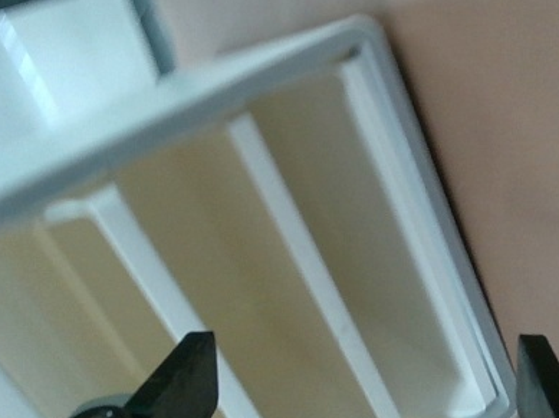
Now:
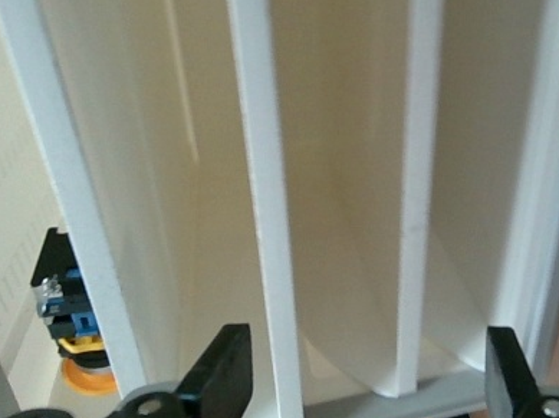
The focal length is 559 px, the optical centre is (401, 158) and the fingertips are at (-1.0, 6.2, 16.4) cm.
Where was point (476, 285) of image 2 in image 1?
[431, 348]
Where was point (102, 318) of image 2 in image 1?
out of view
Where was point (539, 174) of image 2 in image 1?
[417, 237]
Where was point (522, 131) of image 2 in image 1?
[389, 212]
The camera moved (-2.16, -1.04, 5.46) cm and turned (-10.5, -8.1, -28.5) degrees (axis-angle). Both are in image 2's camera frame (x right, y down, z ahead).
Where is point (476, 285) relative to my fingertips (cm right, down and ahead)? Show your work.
Match in image 1: (431, 348)
Lens distortion: small
With the camera's turn undone = (431, 348) rotated by (10.5, 8.1, 28.5) degrees = (438, 254)
Parallax in x = 438 − 476 = -38 px
Pixels from centre = 438 − 401 = 37 px
Depth = (focal length × move right − pixels from centre × move ahead) / parallax = (559 × (-2.16) − 37 × 5.46) / (-38) = (-1207.44 − 202.02) / (-38) = -1409.46 / (-38) = 37.1 cm
Right of the camera = (x − centre x) × depth / focal length = (476 − 401) × 37.1 / 559 = 5.0 cm
Down from the camera = (y − centre y) × depth / focal length = (285 − 158) × 37.1 / 559 = 8.4 cm
Offset = (right, down, depth) − fingertips = (5.0, 8.4, 37.1) − (-1.0, 6.2, 16.4) = (6.0, 2.2, 20.7) cm
Between the fingers? no
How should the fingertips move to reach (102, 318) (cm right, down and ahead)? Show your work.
Match in image 1: out of view, so can't triangulate
Depth by eye ≈ 21.7 cm
Right of the camera = (x − centre x) × depth / focal length = (102 − 401) × 21.7 / 559 = -11.6 cm
Down from the camera = (y − centre y) × depth / focal length = (318 − 158) × 21.7 / 559 = 6.2 cm
Offset = (right, down, depth) − fingertips = (-11.6, 6.2, 21.7) − (-1.0, 6.2, 16.4) = (-10.6, 0.0, 5.3) cm
Between the fingers? no
